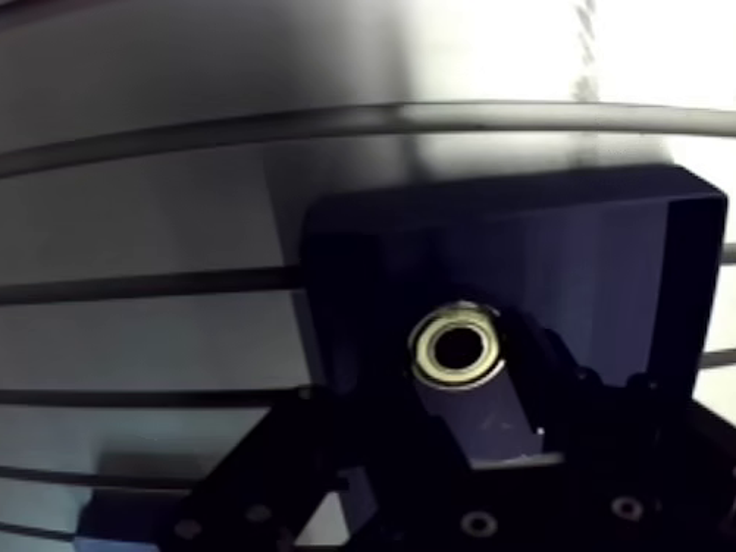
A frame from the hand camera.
<question>Measure the straight-line distance from pixel (x=472, y=373) to pixel (x=557, y=185). Use mm.</question>
<answer>66 mm</answer>
<question>If I'm looking through this camera, how far away is the black open tray seen at (x=623, y=250)? Use mm.</question>
<answer>174 mm</answer>
<question>dist the bearing seen at (x=428, y=350) to the black open tray seen at (x=623, y=250)? Use mm.</question>
<answer>74 mm</answer>
<question>How far away from the viewer does the bearing seen at (x=428, y=350) sit? Use mm.</question>
<answer>176 mm</answer>
<question>How far off is pixel (x=547, y=144) from whoever took this picture? Use mm.</question>
<answer>164 mm</answer>
